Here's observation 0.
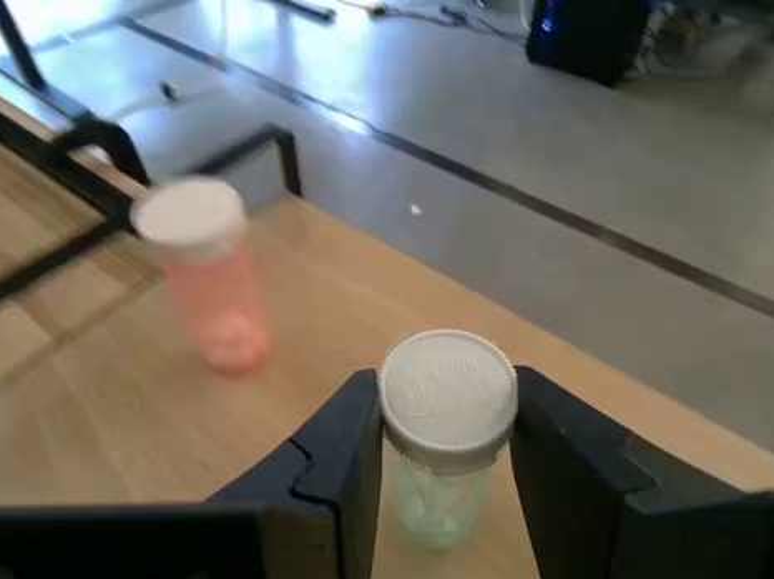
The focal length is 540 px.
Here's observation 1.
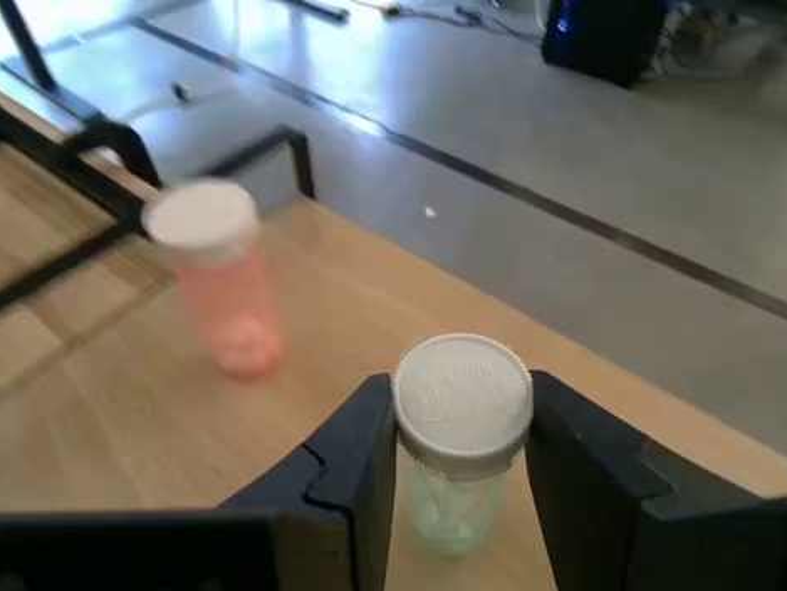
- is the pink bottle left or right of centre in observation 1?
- left
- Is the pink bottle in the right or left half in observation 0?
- left
